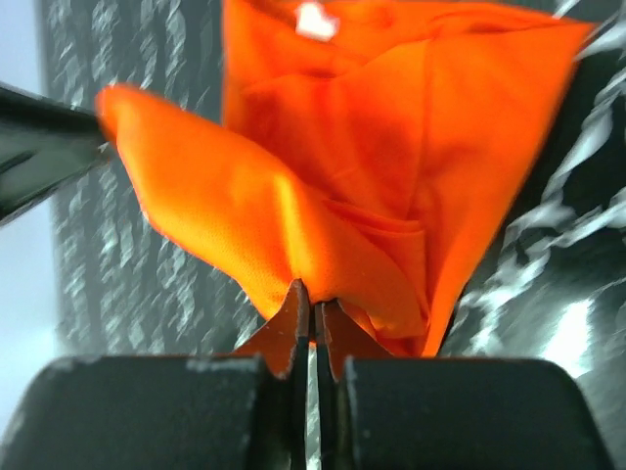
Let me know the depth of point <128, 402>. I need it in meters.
approx. 0.031 meters
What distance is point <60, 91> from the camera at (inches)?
approx. 21.4 inches
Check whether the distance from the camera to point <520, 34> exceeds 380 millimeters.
nope
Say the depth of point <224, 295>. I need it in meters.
approx. 0.355 meters
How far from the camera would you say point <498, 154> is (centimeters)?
approx. 17.4 centimeters
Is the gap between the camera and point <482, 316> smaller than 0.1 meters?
nope
